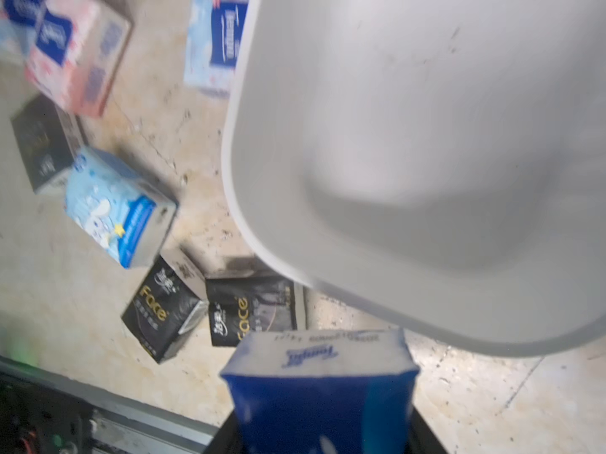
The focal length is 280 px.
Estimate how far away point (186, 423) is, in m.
0.226
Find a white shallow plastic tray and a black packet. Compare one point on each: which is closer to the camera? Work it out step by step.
White shallow plastic tray: at (465, 156), depth ≈ 15.3 cm
Black packet: at (161, 316), depth ≈ 19.2 cm
Depths: 15.3 < 19.2
Closer to the camera: white shallow plastic tray
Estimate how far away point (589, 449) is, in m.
0.148
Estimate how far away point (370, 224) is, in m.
0.171
